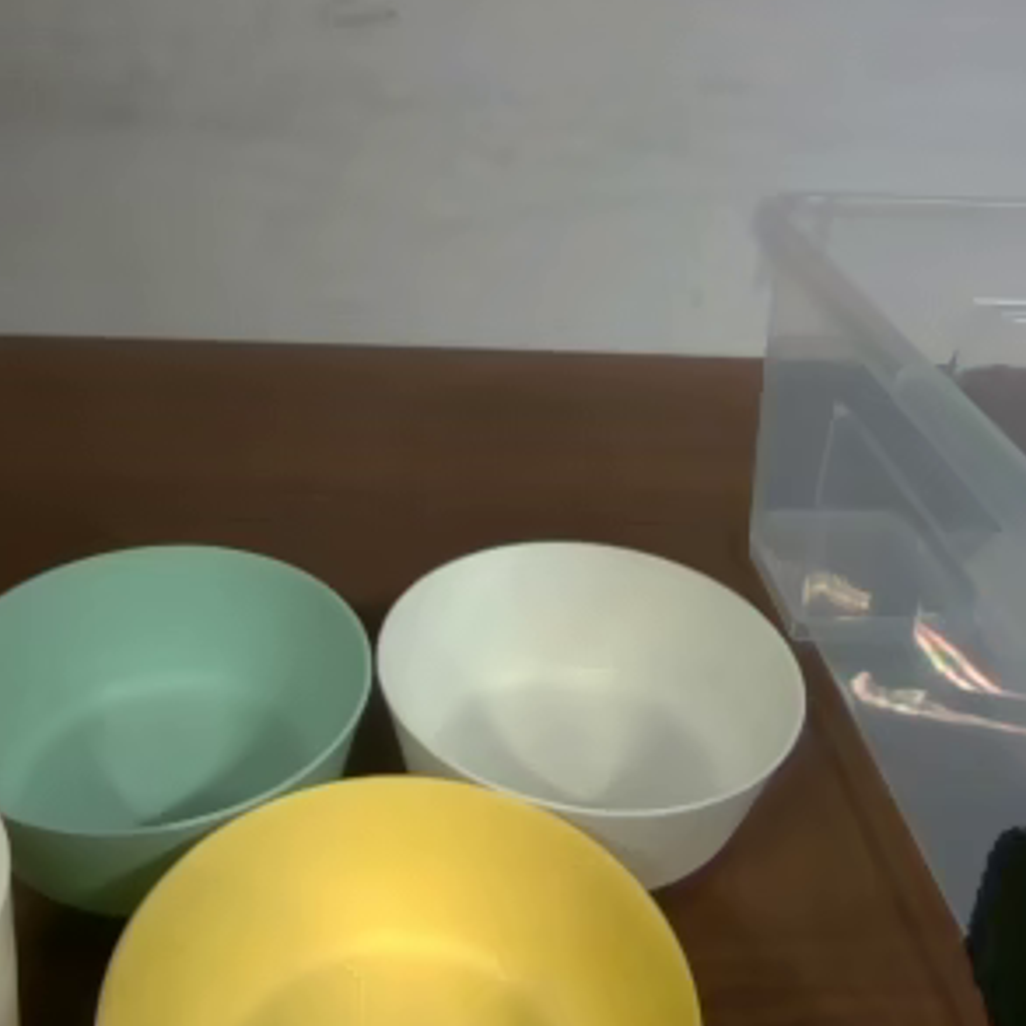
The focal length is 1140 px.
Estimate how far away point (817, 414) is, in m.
0.377
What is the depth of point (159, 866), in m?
0.271
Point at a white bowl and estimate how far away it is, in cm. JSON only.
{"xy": [593, 684], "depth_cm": 37.9}
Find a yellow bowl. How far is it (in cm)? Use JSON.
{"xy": [397, 961], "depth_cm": 28.3}
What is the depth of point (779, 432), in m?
0.416
